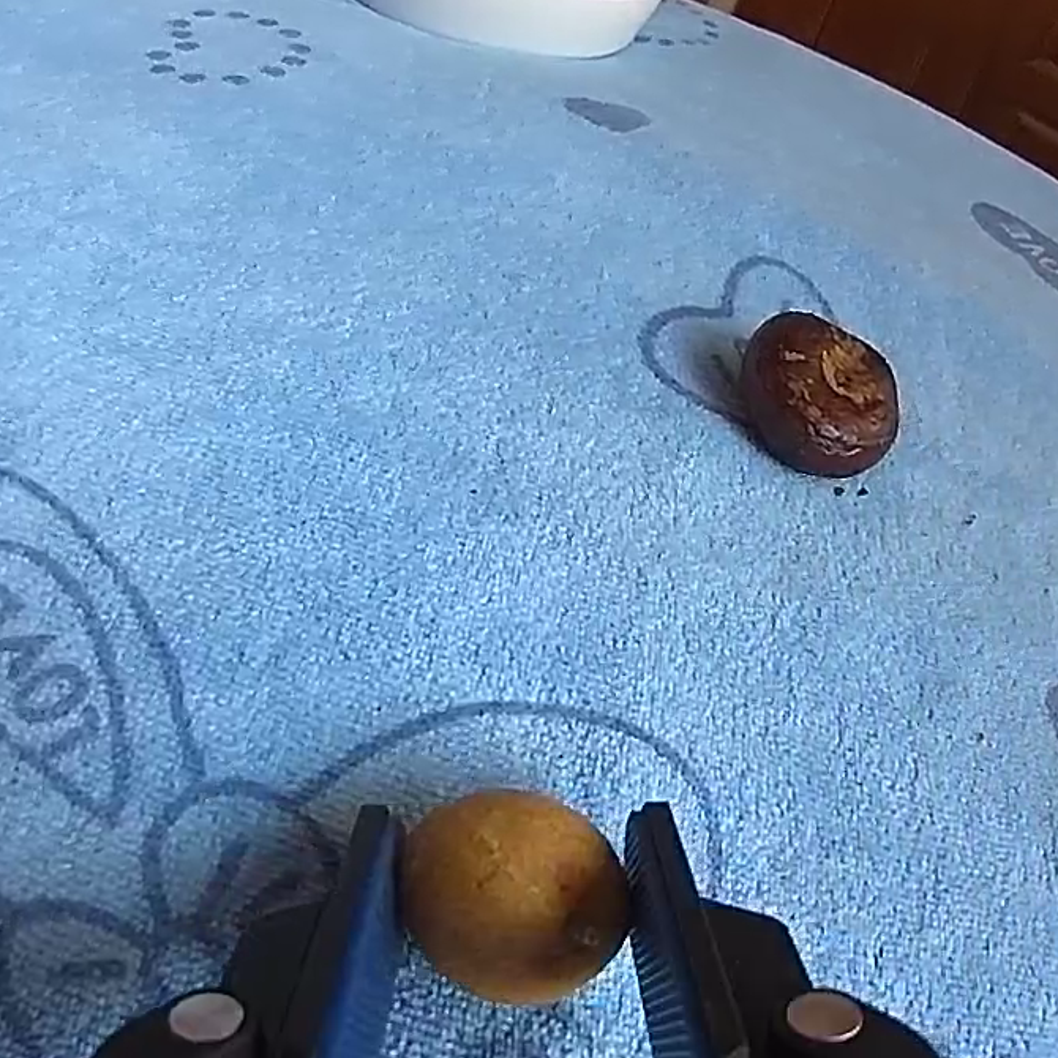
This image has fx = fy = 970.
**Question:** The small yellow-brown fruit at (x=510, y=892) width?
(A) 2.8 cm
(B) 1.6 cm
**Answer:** A

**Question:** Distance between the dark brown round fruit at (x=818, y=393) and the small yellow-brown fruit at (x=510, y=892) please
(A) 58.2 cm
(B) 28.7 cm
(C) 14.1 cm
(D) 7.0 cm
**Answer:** C

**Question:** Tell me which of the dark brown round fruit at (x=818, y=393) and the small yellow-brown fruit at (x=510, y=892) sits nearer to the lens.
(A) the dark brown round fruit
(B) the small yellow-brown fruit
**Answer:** B

